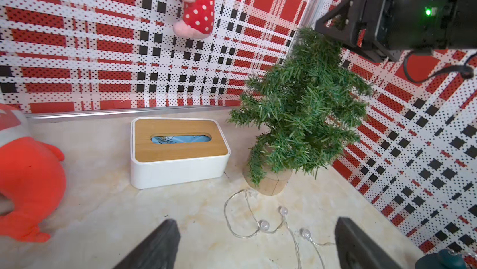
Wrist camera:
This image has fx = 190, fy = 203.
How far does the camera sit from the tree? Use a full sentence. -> Looking through the camera, the tree is about 282 millimeters away.
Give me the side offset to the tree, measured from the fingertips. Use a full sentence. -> Measured left/right from the fingertips, the tree sits 78 millimeters right.
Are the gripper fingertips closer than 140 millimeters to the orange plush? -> no
